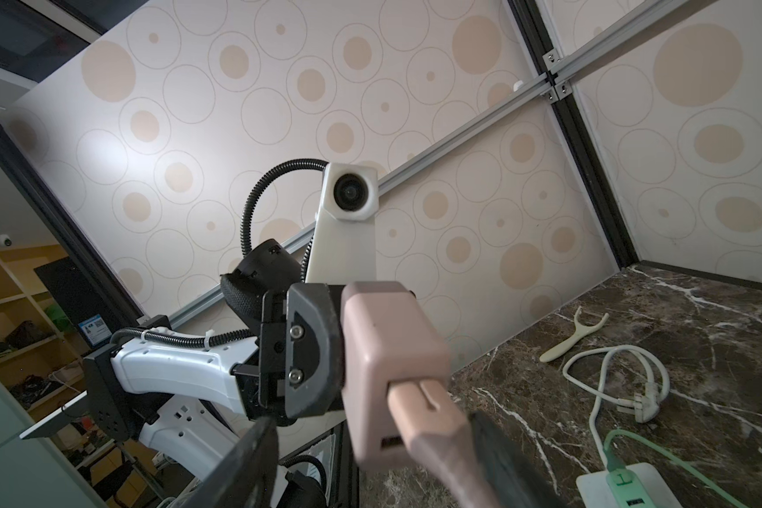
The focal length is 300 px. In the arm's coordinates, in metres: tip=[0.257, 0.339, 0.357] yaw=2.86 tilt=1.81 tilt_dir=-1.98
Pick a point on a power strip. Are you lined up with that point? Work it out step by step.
Power strip: pixel (600, 503)
Going straight down, the gripper lands at: (370, 429)
Offset right in the image ~ 0.100 m
Offset up in the image ~ 0.174 m, ignoring height (the point only appears below the landing spot because of the viewpoint)
Image right, in the arm's axes = (cos(yaw), sin(yaw)) = (cos(2.86), sin(2.86)) = (-0.961, 0.278)
Image up, in the arm's axes = (-sin(yaw), cos(yaw)) = (-0.278, -0.961)
Move = offset right * image right + offset up * image up = 0.100 * (-0.961, 0.278) + 0.174 * (-0.278, -0.961) = (-0.144, -0.139) m
Goal = tip + move = (0.257, 0.339) + (-0.144, -0.139) = (0.113, 0.200) m
Distance to move = sqrt((-0.144)**2 + (-0.139)**2) = 0.200 m
Lined up (within 0.02 m)? 0.200 >= 0.02, so no
